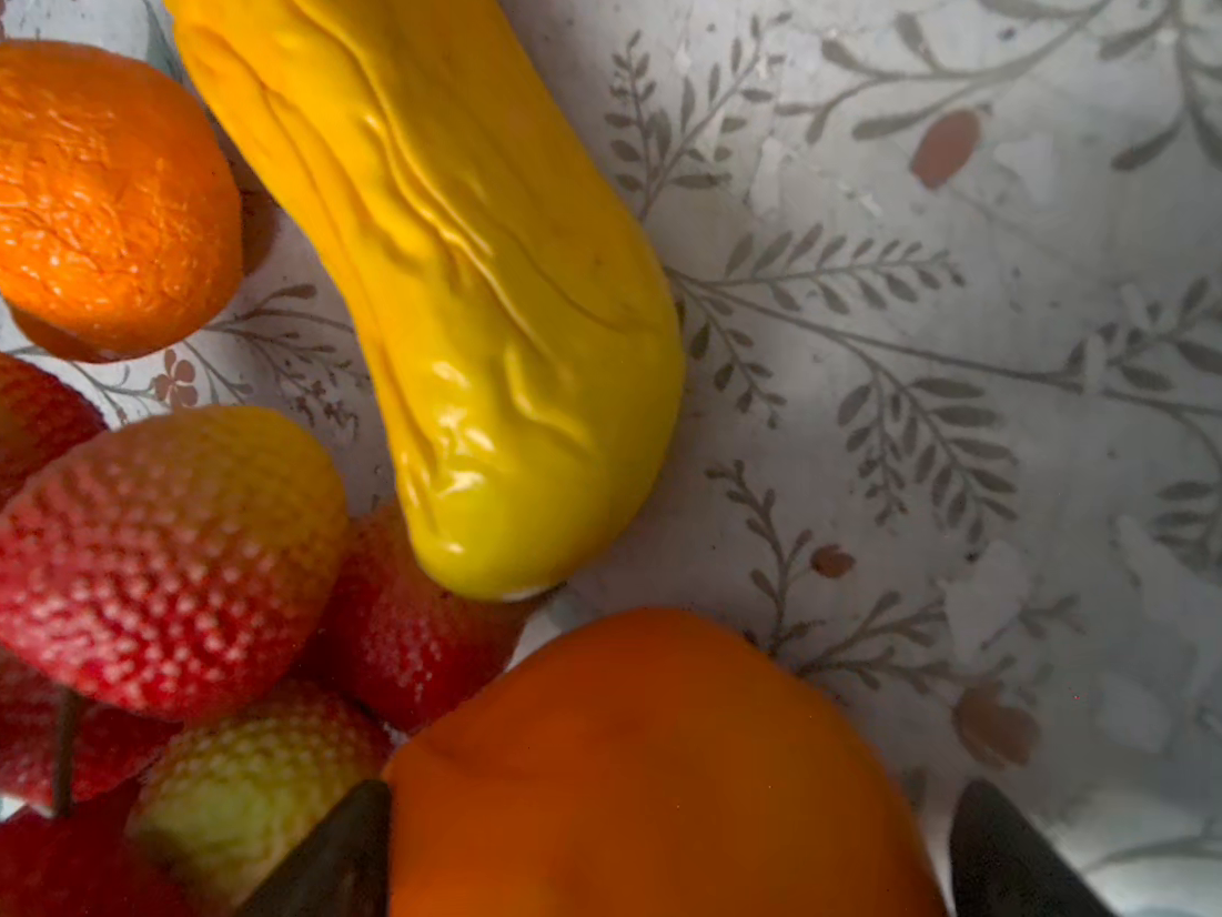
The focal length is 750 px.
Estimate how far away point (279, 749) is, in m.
0.104
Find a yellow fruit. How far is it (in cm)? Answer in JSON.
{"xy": [364, 74], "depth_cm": 9.2}
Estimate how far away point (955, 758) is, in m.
0.115
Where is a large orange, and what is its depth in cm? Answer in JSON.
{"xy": [98, 200], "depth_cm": 12.2}
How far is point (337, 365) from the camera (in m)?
0.158
